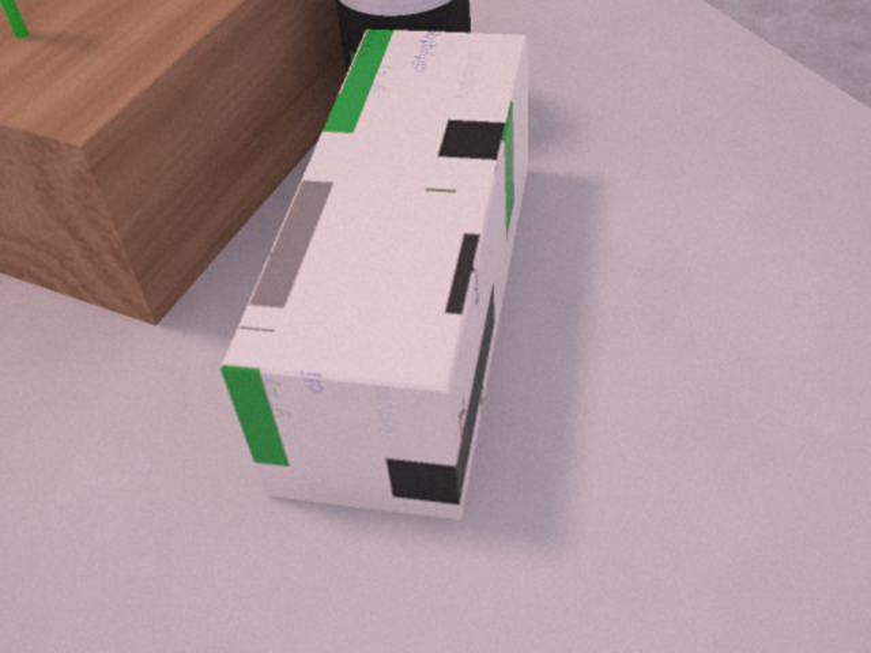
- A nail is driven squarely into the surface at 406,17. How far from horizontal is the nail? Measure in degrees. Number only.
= 1
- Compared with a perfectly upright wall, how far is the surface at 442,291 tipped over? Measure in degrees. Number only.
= 90
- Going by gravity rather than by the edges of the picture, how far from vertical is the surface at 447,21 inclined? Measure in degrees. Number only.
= 0
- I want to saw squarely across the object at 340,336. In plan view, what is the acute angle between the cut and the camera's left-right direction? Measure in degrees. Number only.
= 15
